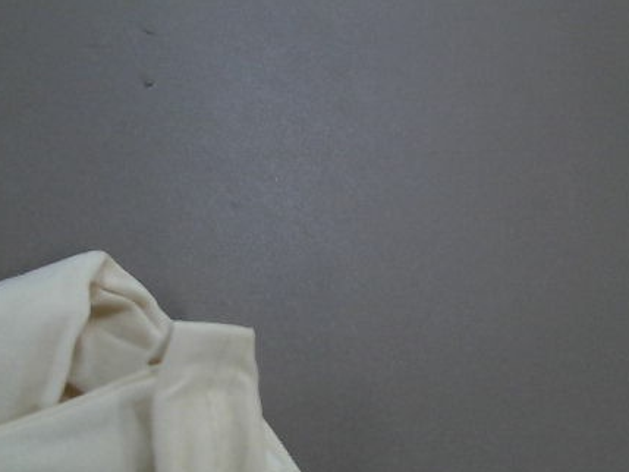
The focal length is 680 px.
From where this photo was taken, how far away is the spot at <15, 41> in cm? 21.9
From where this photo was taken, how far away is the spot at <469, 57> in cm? 25.7
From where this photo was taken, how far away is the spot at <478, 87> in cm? 25.2
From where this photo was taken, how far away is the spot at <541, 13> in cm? 27.5
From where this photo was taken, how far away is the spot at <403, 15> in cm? 25.9
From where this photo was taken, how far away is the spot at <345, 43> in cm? 24.7
